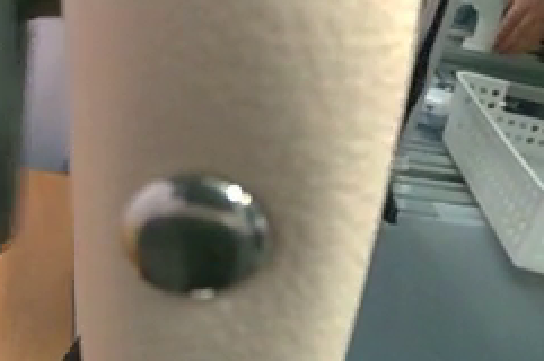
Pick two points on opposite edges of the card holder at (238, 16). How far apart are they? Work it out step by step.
Actual span: about 1.7 cm
Edges: (73, 154), (391, 154)
Span in pixels = 391 - 73 = 318 px
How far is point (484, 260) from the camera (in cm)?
80.8
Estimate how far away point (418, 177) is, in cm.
93.2
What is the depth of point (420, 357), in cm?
65.5
